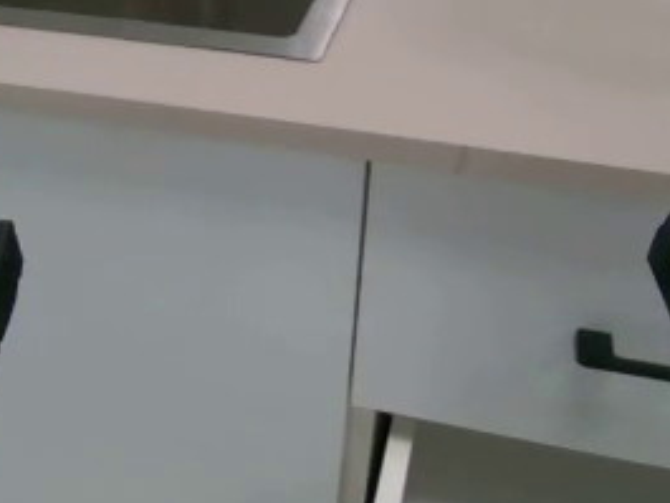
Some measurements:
Looking through the camera, the point at 585,281 is about 0.489 m away.
The point at 565,188 appears at a camera distance of 0.434 m.
Between the point at 489,8 and the point at 61,418, the greater distance from the camera belongs to the point at 61,418.
